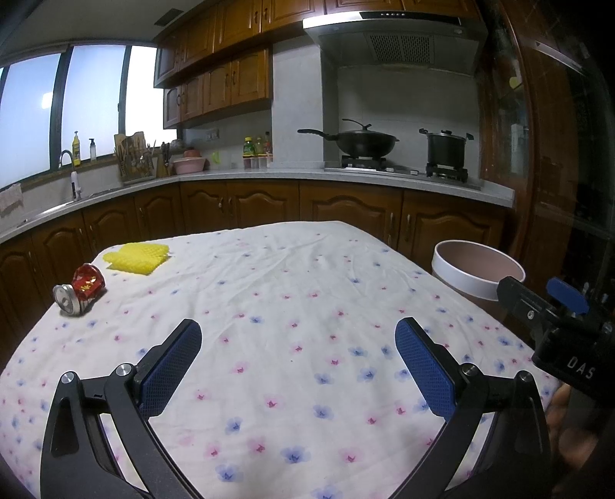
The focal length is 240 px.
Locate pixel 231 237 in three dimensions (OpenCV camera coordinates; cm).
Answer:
(-14.8, -3.4, 53.4)

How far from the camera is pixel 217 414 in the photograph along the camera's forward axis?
0.149 meters

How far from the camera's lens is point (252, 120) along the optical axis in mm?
1626

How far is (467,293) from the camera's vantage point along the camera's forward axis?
0.300 m

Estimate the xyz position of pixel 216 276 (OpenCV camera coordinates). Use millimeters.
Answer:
(-127, 38, 366)

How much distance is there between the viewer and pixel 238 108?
1.431 metres

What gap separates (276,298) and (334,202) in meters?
0.758

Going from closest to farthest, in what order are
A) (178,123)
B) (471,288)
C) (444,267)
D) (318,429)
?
(318,429) → (471,288) → (444,267) → (178,123)

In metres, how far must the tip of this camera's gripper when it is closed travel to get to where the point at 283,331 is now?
0.130

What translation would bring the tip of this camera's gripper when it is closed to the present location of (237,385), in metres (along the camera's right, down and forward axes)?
(-0.051, 0.081, 0.049)

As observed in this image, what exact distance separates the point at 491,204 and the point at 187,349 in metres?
1.014

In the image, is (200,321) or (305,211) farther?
(305,211)

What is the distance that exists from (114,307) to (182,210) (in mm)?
1352

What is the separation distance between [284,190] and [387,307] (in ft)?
2.946

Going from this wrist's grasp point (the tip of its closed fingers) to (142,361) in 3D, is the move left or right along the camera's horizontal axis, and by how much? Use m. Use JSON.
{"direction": "left", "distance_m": 0.058}

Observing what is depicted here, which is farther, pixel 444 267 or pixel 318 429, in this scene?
pixel 444 267

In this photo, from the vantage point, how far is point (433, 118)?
1064 millimetres

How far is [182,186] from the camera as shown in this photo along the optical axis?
1.416 m

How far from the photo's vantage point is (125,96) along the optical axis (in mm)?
1336

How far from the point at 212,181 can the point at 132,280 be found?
106.6 centimetres

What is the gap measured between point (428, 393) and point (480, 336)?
0.216m

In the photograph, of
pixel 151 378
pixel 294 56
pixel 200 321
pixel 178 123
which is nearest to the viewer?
pixel 151 378

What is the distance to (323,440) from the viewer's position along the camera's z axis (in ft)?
0.427

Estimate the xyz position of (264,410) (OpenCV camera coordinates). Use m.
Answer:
(-0.025, 0.125, 0.157)

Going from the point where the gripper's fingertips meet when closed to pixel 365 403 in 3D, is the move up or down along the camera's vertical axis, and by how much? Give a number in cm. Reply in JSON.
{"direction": "down", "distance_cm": 8.8}

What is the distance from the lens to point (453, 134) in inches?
41.05

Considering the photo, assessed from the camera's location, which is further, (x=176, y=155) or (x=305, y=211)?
(x=176, y=155)
